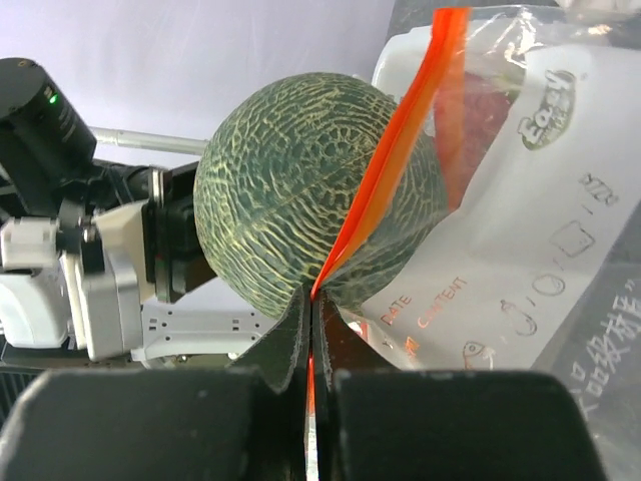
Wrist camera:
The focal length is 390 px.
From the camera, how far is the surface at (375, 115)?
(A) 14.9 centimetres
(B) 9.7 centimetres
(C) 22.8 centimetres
(A)
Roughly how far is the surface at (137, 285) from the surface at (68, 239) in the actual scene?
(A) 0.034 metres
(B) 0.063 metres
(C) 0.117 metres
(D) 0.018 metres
(A)
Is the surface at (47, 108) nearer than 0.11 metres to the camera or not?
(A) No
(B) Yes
(A)
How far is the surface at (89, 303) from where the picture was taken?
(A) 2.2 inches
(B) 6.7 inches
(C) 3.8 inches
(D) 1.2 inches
(B)
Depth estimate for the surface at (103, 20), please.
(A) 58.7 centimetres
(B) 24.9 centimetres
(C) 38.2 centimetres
(A)
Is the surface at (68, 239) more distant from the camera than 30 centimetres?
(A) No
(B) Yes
(A)
